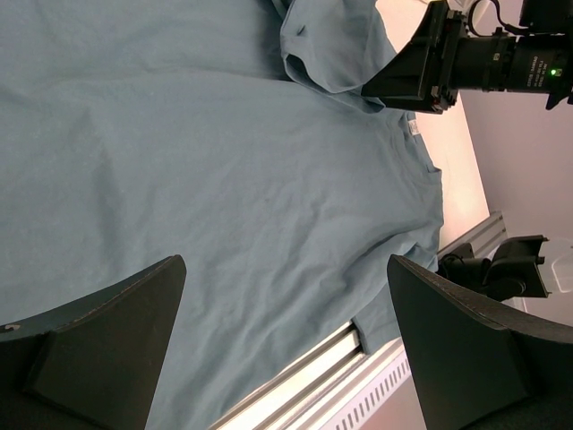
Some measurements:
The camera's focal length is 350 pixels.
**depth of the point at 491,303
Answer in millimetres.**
92 millimetres

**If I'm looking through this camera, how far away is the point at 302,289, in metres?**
0.379 metres

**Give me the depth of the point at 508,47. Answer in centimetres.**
36.6 centimetres

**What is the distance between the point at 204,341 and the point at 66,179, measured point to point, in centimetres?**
16.8 centimetres

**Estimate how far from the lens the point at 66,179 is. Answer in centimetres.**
25.3 centimetres

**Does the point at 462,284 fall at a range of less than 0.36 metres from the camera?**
No

